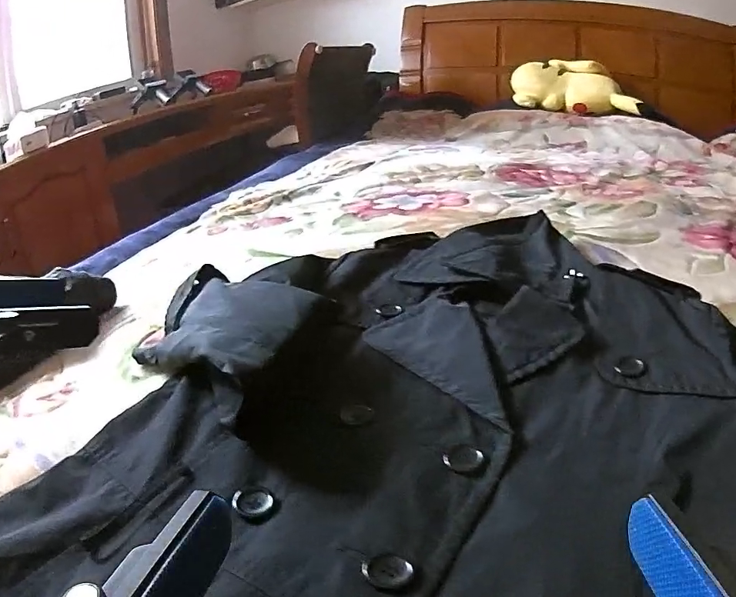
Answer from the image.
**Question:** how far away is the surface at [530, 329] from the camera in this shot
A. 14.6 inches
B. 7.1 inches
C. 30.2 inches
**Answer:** A

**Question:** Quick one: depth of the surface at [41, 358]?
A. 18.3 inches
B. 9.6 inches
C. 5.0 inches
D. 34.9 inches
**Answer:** A

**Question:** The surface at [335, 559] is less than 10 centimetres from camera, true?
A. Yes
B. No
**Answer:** B

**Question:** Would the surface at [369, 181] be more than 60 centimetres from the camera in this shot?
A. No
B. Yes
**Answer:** B

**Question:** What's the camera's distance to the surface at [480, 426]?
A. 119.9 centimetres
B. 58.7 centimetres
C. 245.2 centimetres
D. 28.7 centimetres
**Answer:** D

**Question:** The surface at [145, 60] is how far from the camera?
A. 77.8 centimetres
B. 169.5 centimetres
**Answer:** B

